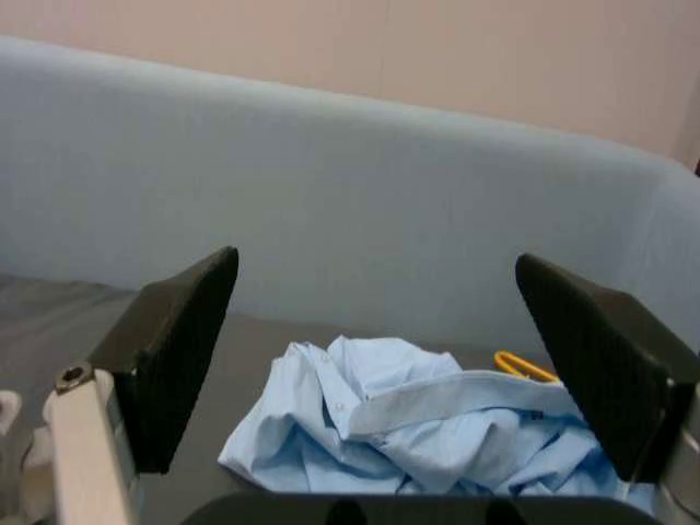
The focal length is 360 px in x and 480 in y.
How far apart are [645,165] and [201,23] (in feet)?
3.235

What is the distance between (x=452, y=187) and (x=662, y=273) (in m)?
0.433

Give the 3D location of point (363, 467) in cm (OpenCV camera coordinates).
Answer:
(2.0, 17.5, 41.4)

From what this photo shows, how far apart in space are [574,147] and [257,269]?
2.295ft

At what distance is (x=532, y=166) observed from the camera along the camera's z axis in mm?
732

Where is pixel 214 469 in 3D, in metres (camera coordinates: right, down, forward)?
(-0.158, 0.183, 0.427)

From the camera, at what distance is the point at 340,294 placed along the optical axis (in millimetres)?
797

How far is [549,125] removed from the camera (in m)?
0.841

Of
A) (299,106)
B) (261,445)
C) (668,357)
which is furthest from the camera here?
(299,106)

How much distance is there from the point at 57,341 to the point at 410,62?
2.549 ft

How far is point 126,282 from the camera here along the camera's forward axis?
2.621ft

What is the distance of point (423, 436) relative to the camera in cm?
41.2

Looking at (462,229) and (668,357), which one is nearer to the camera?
(668,357)

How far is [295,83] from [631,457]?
839 mm

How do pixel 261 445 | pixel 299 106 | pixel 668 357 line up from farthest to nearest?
pixel 299 106 → pixel 261 445 → pixel 668 357

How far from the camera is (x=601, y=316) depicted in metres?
0.093

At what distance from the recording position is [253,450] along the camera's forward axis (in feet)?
1.344

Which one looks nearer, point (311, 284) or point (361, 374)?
point (361, 374)

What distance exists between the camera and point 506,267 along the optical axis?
77.8 cm

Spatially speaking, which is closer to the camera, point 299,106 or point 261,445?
point 261,445

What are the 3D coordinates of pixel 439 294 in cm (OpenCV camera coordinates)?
(20.6, 4.9, 79.6)

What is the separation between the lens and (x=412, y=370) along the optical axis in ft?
1.575
